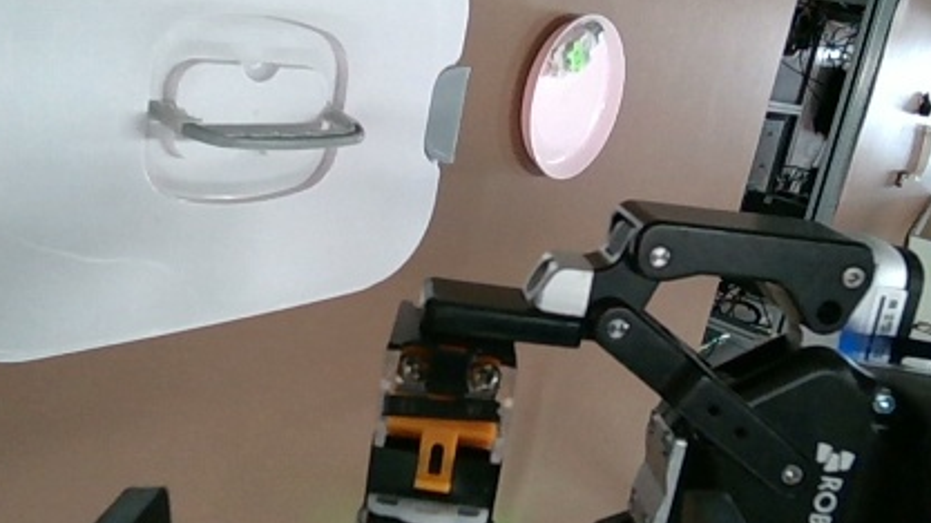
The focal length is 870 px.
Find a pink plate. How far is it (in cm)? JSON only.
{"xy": [579, 68], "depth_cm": 93.7}
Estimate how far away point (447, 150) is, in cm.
57.1
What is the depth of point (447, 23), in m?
0.539
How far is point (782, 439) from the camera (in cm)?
21.3
